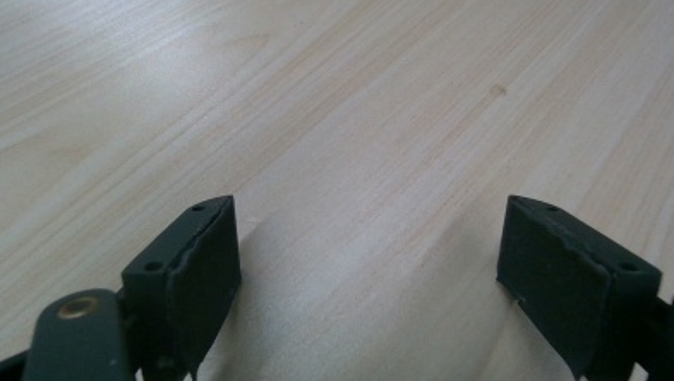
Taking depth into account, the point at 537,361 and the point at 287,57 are 13.1 cm apart.
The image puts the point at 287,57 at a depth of 14.8 cm.
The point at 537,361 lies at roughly 9.3 cm from the camera.
